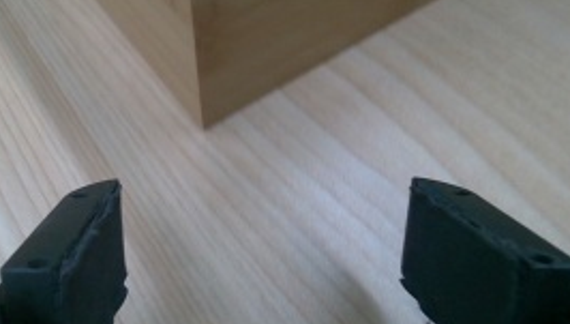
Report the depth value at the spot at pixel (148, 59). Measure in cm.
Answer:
14.7 centimeters
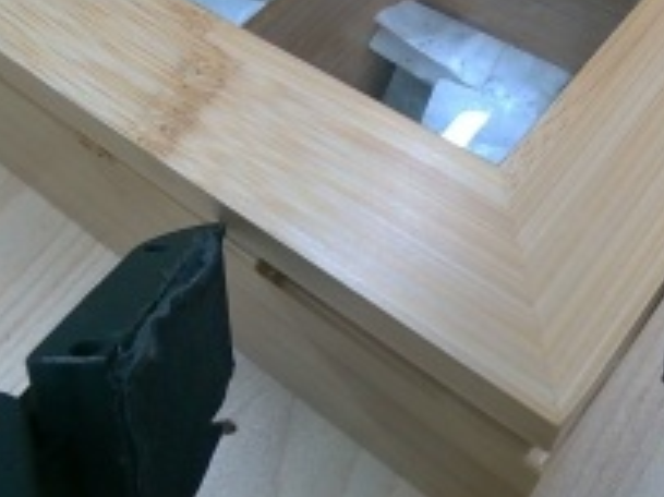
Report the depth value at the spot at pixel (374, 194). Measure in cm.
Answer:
8.9 centimeters
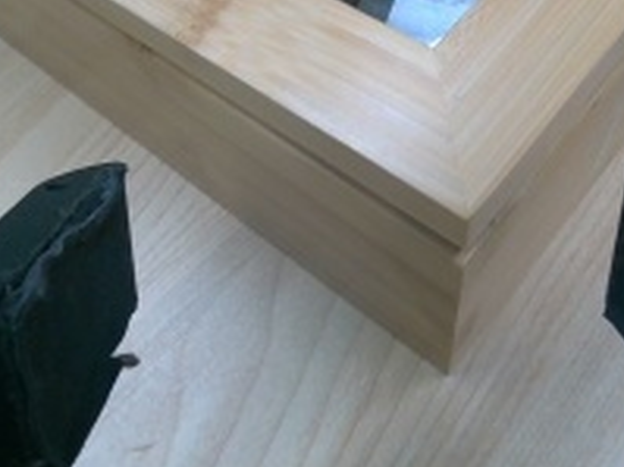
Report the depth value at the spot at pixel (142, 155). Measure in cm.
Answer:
22.6 centimeters
